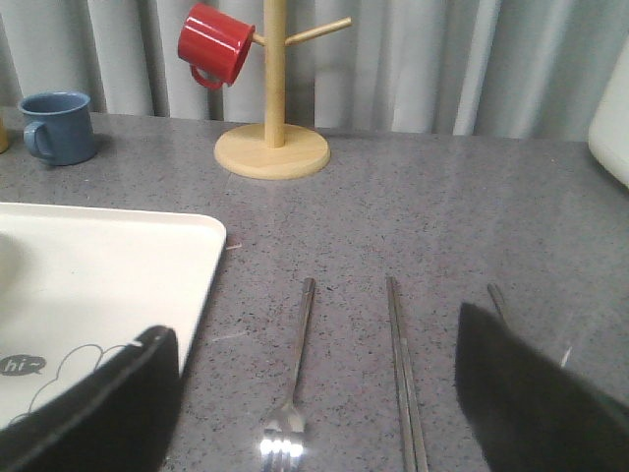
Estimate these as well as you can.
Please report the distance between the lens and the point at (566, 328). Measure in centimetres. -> 39.0 centimetres
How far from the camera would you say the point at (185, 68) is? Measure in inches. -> 27.3 inches
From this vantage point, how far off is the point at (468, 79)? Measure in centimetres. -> 68.8 centimetres
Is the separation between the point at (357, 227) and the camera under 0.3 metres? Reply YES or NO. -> NO
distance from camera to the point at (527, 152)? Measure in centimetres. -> 66.5 centimetres
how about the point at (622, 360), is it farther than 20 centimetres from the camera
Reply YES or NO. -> YES
